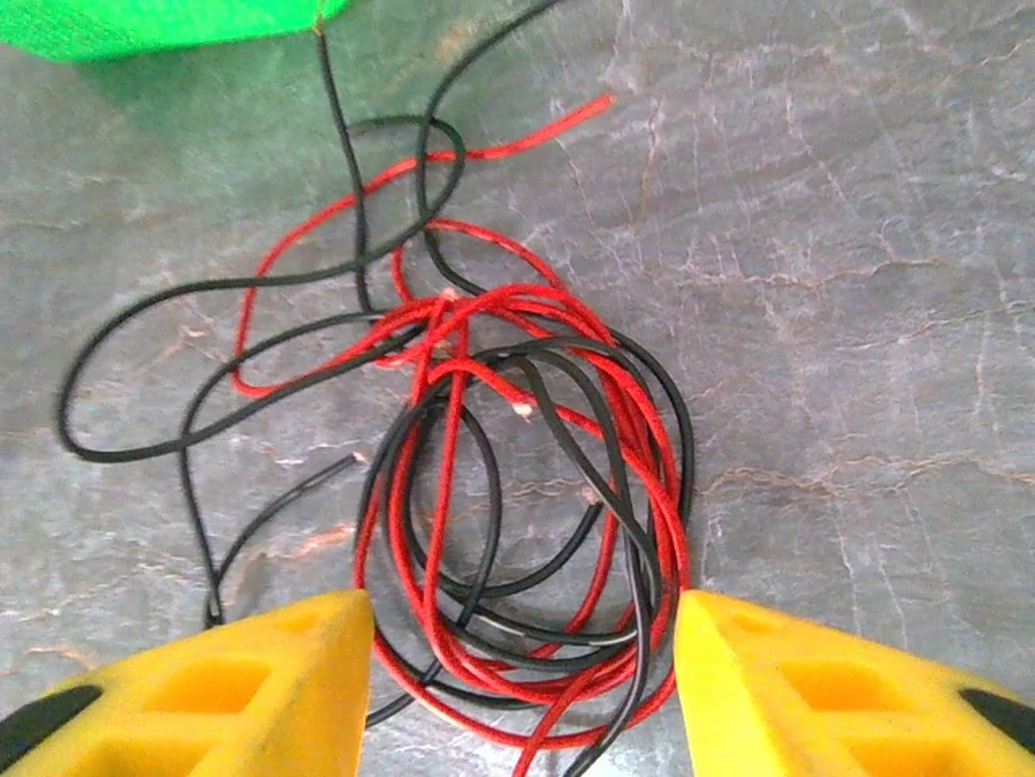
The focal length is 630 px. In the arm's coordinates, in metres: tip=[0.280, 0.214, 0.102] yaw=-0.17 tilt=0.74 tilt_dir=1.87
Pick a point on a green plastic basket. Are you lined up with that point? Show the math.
Green plastic basket: at (49, 28)
Where the gripper would land, going straight down: (638, 573)
Offset right in the image ≈ -0.223 m
Offset up in the image ≈ 0.205 m
Image right, in the arm's axes = (cos(yaw), sin(yaw)) = (cos(-0.17), sin(-0.17)) = (0.986, -0.169)
Image up, in the arm's axes = (-sin(yaw), cos(yaw)) = (0.169, 0.986)
Move = offset right * image right + offset up * image up = -0.223 * (0.986, -0.169) + 0.205 * (0.169, 0.986) = (-0.185, 0.240) m
Goal = tip + move = (0.280, 0.214) + (-0.185, 0.240) = (0.095, 0.454) m
Distance to move = sqrt((-0.185)^2 + 0.240^2) = 0.303 m
Lined up (within 0.02 m)? 0.303 >= 0.02, so no
